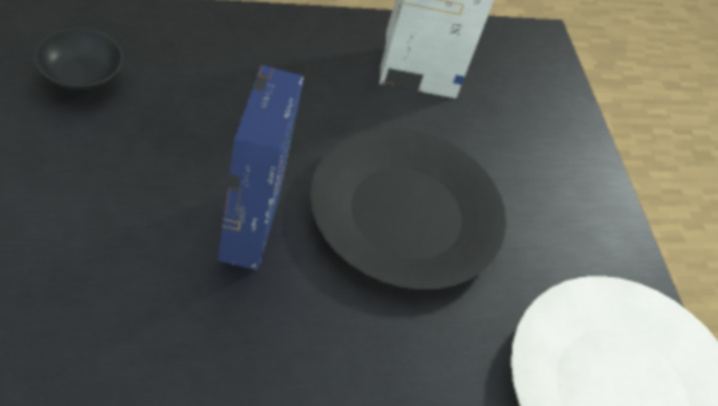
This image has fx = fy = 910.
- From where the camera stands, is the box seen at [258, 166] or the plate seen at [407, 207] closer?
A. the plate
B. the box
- B.
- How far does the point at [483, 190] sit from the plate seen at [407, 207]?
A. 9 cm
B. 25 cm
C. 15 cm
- A.
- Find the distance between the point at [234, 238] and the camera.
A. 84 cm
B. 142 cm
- A.
